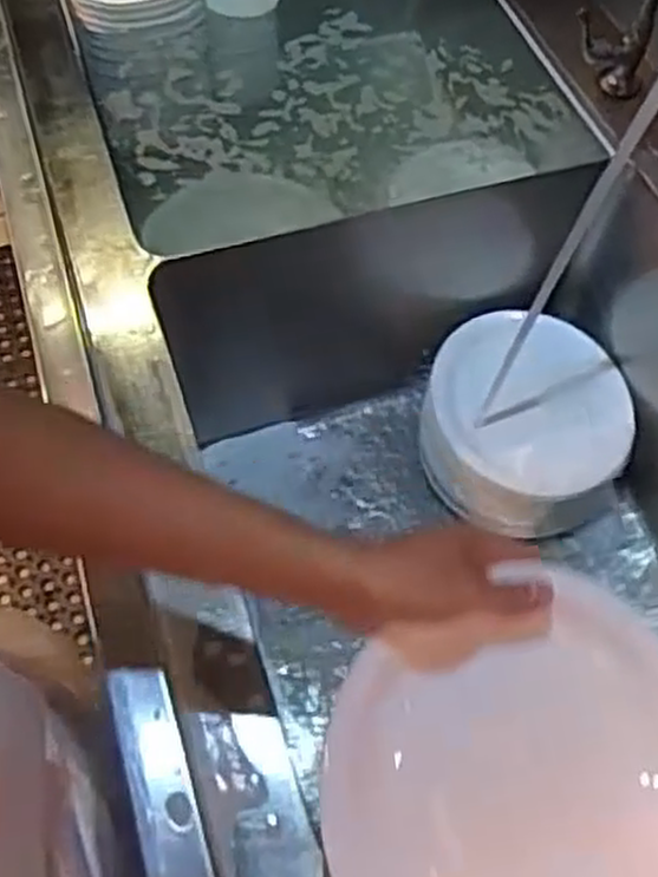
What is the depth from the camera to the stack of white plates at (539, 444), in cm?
107.5
